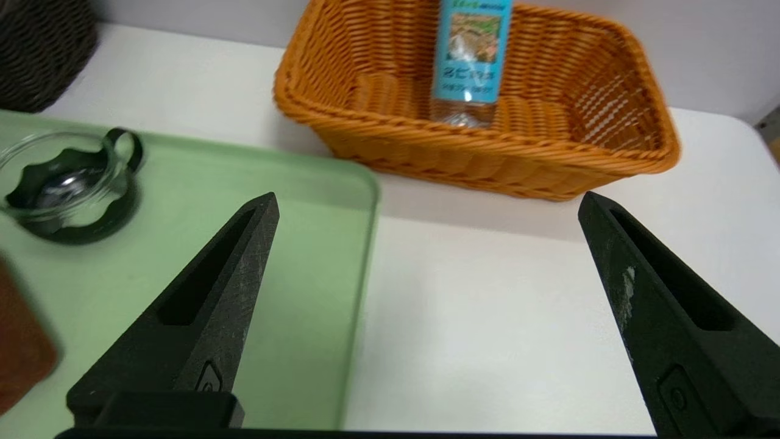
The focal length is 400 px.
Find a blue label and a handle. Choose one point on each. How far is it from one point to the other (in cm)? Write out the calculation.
Blue label: pixel (475, 20), depth ≈ 30.6 cm
Handle: pixel (117, 132), depth ≈ 30.1 cm
Offset in the image plane ≈ 28.9 cm
Depth offset = 30.6 − 30.1 = 0.5 cm
Total distance = √(offset in the image plane² + depth offset²) = √(28.9² + 0.5²) = 28.9 cm
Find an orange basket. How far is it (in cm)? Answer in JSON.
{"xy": [581, 133], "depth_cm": 37.5}
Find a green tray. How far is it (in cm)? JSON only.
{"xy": [90, 285], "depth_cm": 27.0}
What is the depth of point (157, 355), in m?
0.066
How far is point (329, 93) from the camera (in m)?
0.353
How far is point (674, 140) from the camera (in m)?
0.280
